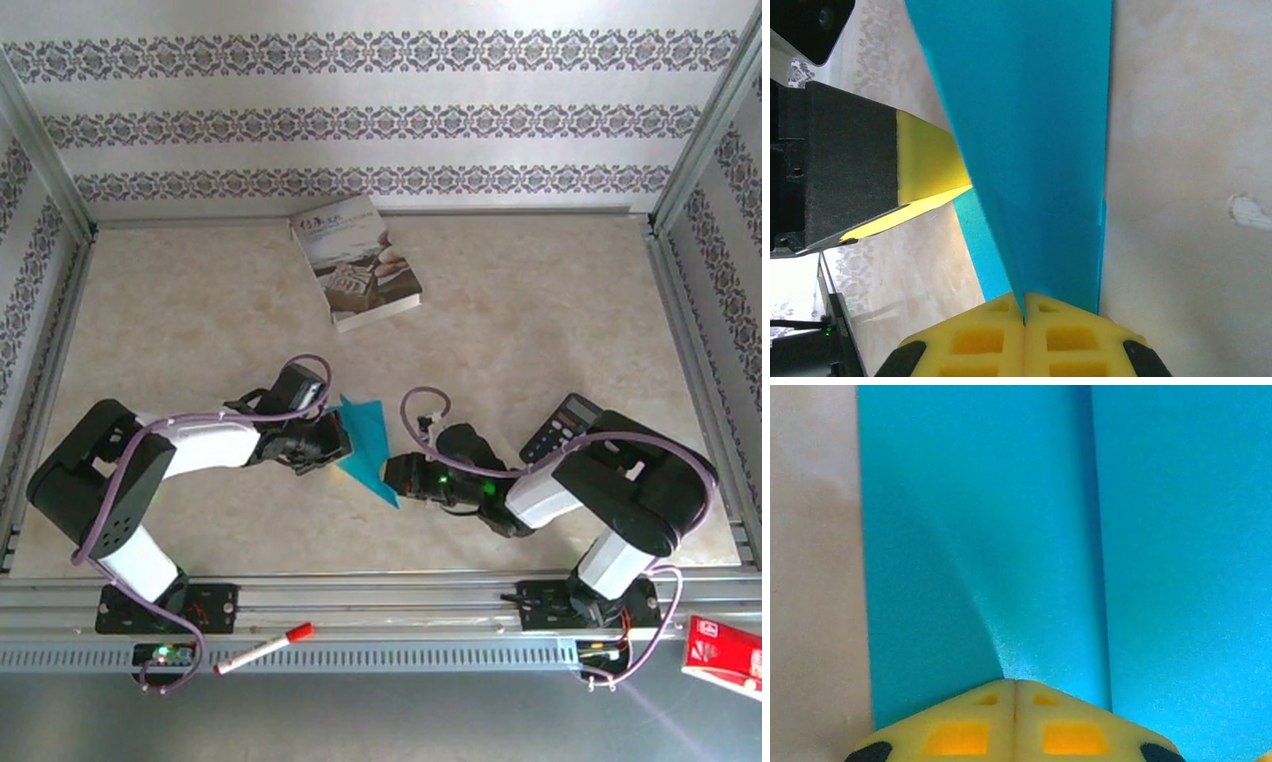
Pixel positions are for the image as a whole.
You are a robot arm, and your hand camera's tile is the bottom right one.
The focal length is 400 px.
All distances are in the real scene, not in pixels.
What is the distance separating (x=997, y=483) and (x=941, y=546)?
0.049 feet

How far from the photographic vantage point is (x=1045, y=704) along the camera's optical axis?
0.080 m

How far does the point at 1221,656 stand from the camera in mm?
92

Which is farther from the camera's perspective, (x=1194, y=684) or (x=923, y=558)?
(x=1194, y=684)

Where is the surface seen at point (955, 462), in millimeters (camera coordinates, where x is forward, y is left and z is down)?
(65, 11, -18)

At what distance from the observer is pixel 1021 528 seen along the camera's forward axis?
0.246ft

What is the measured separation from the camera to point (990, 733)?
69mm

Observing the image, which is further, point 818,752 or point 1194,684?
point 1194,684

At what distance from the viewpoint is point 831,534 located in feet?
0.195

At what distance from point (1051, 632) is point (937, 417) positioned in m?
0.049

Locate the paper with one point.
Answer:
[1151, 510]

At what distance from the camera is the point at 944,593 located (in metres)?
0.073

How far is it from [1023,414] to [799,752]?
2.74 inches

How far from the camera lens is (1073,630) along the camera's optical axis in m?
0.088

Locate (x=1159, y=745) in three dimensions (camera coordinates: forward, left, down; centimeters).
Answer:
(6.5, -2.2, 2.7)

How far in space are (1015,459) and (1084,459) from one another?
0.014m

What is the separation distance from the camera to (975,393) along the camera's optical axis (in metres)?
0.062
